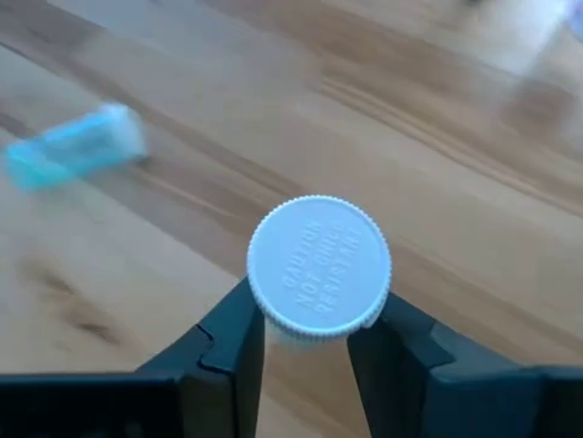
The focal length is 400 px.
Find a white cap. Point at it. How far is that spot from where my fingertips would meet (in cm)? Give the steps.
Where the fingertips would meet: at (309, 289), depth ≈ 10.9 cm
White cap: at (317, 265), depth ≈ 7.1 cm
Forward = object depth − fingertip depth = 7.1 − 10.9 = -3.8 cm
Right of the fingertips ≈ -0.2 cm
Down from the fingertips ≈ -1.1 cm
Straight-line distance = √(forward² + right² + down²) = √((-3.8)² + (-0.2)² + (-1.1)²) = 4.0 cm
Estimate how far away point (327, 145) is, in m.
0.196
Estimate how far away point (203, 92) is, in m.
0.220
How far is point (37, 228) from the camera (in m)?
0.199
